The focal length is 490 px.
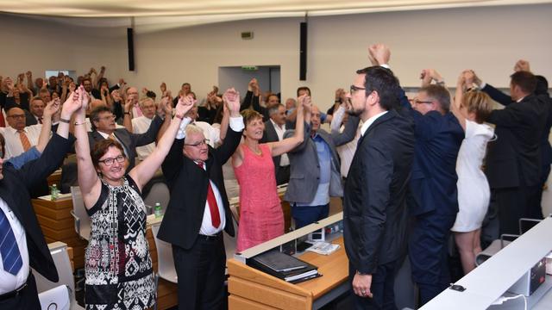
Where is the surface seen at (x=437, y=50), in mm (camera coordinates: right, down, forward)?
(2617, -1696, 7949)

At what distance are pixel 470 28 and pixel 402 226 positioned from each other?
6.15 metres

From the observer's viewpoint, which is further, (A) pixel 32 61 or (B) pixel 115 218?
(A) pixel 32 61

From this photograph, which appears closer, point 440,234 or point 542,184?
point 440,234

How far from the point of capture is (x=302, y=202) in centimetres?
392

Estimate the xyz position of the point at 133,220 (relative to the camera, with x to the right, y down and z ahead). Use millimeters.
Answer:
(-724, 330, 2492)

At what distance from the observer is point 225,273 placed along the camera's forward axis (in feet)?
11.1

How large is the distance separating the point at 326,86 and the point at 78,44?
22.8 feet

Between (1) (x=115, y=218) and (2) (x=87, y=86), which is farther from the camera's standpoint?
(2) (x=87, y=86)

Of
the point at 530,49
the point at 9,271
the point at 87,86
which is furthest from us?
the point at 87,86

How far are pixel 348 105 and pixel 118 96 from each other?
4.17 m

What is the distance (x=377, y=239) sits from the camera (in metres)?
2.24

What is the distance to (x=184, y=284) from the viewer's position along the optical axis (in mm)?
2977

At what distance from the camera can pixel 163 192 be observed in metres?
4.88

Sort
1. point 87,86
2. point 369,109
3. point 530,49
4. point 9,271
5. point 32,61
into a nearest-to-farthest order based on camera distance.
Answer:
1. point 9,271
2. point 369,109
3. point 530,49
4. point 87,86
5. point 32,61

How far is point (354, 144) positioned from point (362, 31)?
4.43 meters

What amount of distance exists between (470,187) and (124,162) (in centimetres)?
245

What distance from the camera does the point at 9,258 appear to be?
6.63ft

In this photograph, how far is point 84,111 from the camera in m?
2.35

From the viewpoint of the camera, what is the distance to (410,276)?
343cm

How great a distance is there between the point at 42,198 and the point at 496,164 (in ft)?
13.6

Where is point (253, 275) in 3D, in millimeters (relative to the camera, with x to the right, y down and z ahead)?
(-124, 657, 2664)

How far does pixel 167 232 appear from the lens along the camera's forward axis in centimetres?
296
